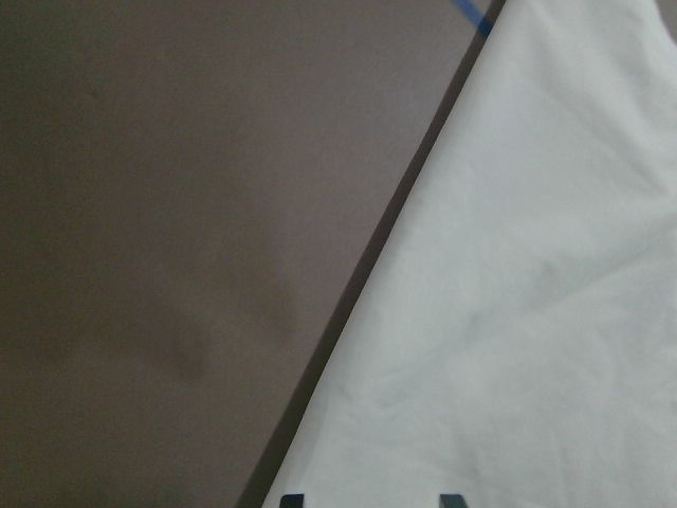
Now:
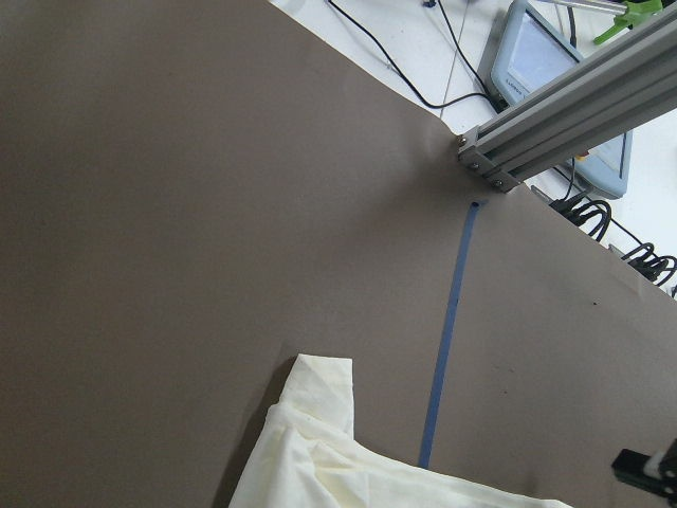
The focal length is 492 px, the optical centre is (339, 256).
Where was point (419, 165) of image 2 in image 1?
out of view
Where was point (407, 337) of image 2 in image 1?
out of view
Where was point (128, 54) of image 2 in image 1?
out of view
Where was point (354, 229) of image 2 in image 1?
out of view
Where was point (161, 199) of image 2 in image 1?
out of view
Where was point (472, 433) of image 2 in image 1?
out of view
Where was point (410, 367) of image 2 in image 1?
out of view
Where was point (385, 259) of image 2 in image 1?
out of view
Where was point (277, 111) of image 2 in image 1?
out of view
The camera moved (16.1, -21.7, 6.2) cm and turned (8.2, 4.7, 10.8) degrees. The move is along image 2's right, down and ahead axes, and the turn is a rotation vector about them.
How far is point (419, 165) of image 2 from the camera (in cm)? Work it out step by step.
In image 1: out of view, so can't triangulate
Depth by eye ≈ 37.9 cm
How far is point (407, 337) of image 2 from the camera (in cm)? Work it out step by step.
In image 1: out of view, so can't triangulate
Depth by eye ≈ 33.1 cm
